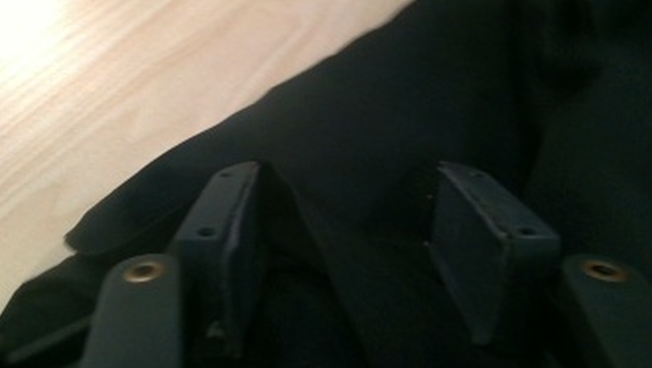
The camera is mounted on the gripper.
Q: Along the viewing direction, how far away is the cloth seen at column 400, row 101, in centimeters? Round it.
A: 16
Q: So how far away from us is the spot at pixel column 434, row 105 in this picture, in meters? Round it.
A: 0.17
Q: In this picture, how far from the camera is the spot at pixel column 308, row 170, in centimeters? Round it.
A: 13
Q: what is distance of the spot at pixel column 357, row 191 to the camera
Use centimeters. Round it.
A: 13
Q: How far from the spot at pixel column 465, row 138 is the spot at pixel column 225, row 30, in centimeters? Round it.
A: 13
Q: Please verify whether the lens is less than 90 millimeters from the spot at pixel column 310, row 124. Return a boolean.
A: False
